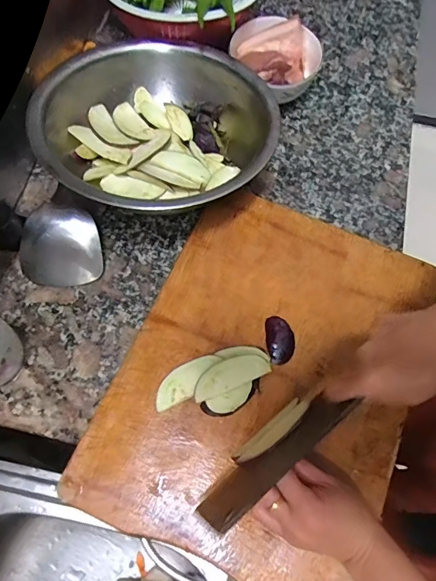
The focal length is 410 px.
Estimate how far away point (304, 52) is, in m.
0.541
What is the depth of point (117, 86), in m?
0.457
